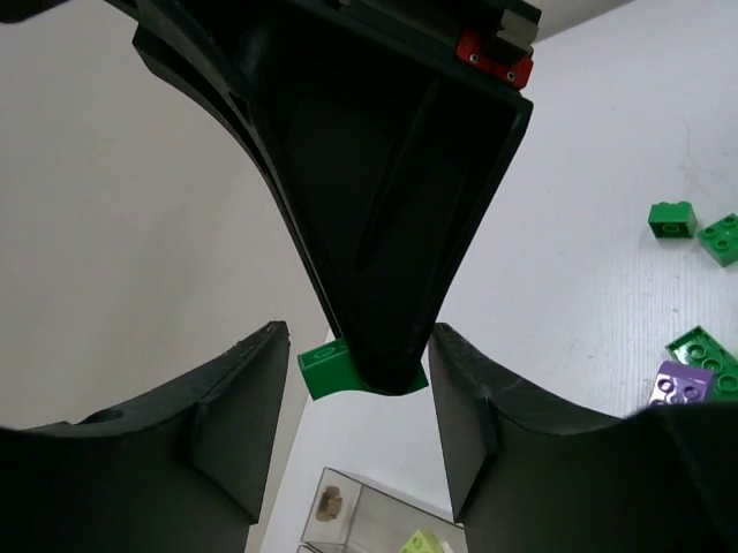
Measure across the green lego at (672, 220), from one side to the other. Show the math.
Physical size ≈ 3.2 cm
Edges: (672, 204), (672, 237)
Size in the image = 237 - 204 = 33 px
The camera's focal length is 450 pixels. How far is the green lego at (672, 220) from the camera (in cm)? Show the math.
Depth = focal length * physical size / size in the image = 450 * 3.2 / 33 = 43.6 cm
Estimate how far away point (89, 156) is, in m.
0.460
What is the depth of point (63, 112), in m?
0.444
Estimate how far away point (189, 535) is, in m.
0.075
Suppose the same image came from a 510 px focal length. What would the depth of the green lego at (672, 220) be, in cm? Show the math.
Depth = focal length * physical size / size in the image = 510 * 3.2 / 33 = 49.5 cm
